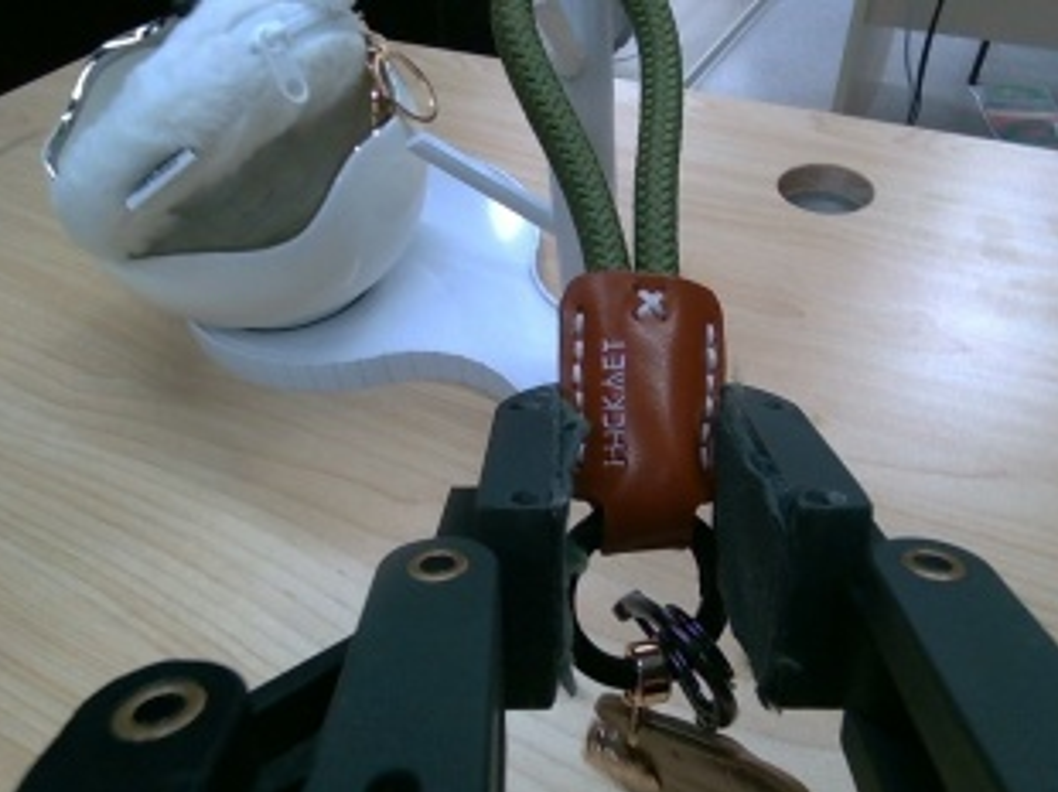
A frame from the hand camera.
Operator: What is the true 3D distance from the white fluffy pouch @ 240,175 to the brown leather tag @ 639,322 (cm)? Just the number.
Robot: 18.5
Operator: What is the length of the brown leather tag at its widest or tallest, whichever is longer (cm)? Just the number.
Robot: 3.5
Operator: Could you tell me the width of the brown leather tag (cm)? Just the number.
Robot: 1.7
